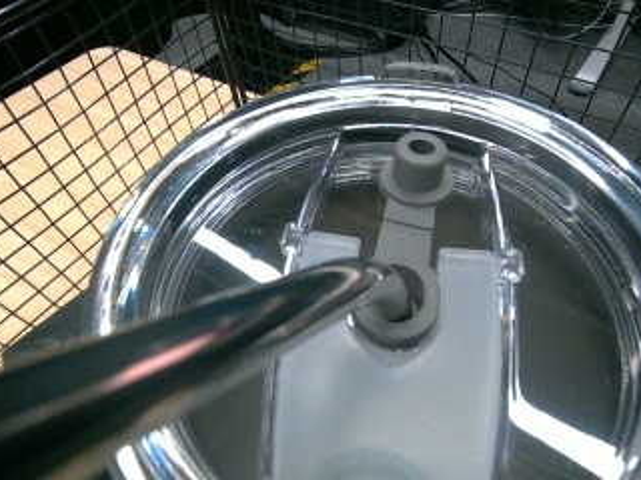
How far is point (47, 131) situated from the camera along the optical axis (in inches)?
15.27

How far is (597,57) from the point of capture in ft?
4.437

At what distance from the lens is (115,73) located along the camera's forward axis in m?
0.435

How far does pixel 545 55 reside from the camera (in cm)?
145.5
